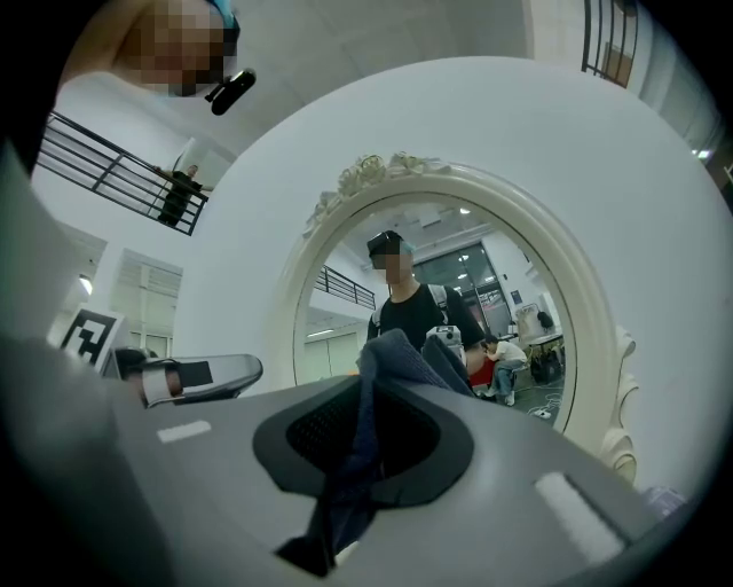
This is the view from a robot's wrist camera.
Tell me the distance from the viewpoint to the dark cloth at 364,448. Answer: 91 mm
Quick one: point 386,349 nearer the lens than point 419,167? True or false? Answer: true
